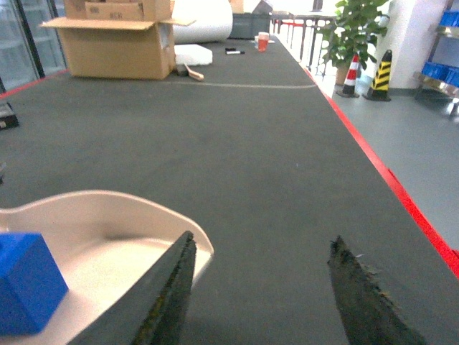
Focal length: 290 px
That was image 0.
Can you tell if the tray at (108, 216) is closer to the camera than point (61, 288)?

no

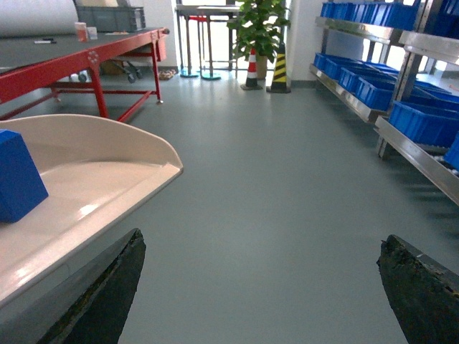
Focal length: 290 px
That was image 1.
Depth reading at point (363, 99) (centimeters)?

233.8

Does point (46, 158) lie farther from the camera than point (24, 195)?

yes

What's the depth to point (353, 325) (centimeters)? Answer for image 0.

8.2

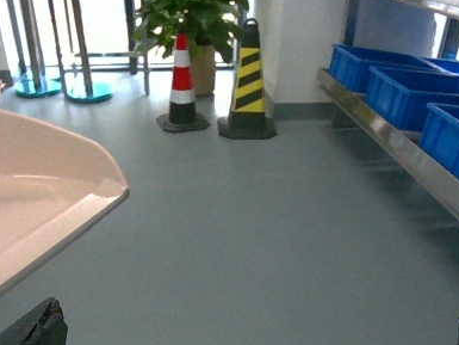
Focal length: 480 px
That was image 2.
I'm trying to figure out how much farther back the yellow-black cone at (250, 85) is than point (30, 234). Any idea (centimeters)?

244.7

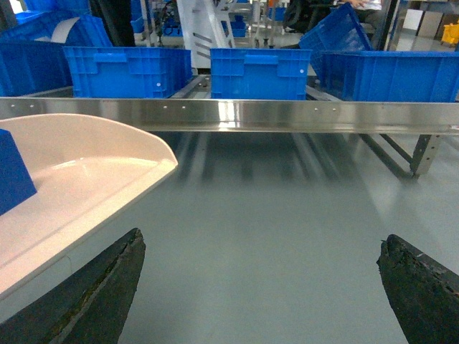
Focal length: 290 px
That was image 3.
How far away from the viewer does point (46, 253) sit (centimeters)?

21.2

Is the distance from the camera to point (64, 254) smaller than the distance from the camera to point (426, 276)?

no

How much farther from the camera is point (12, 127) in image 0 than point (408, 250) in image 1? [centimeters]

78.5

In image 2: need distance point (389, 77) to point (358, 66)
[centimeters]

29.7

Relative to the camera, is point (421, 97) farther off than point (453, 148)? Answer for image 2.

yes

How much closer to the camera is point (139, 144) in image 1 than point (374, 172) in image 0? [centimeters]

38.7

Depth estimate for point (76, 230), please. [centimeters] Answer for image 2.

27.7

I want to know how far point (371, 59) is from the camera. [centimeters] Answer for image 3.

87.3

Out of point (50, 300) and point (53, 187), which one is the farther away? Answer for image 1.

point (53, 187)

